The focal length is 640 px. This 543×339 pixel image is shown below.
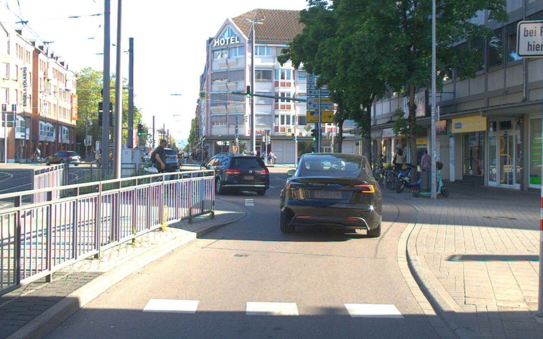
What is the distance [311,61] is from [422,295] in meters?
28.5

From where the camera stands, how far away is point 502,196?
2333cm

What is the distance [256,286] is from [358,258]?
243 centimetres

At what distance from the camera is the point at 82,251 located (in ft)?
28.4

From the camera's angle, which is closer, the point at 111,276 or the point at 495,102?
the point at 111,276

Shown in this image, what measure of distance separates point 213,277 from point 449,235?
19.6 feet

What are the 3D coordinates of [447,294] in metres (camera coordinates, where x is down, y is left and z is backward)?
(1.28, -1.90, -7.05)

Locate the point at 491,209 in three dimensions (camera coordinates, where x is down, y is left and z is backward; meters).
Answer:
(1.06, -6.14, -18.23)

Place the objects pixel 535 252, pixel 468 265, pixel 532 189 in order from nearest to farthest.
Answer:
pixel 468 265 → pixel 535 252 → pixel 532 189

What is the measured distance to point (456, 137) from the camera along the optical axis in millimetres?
33623

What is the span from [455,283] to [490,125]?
78.4 feet

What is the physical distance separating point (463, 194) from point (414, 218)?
10790 millimetres

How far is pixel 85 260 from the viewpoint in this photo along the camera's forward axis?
7731mm

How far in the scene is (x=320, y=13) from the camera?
33.3 m

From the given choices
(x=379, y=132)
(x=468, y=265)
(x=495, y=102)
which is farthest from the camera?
(x=379, y=132)

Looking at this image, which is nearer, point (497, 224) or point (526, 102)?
point (497, 224)

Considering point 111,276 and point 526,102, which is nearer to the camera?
point 111,276

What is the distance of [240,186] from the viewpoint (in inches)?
855

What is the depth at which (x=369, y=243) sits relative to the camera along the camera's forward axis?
10891 mm

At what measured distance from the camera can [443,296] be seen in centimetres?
699

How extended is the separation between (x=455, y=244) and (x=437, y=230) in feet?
6.24

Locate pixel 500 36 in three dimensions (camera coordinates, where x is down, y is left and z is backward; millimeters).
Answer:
(-5625, -10136, -28666)

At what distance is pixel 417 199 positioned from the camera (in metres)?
22.2
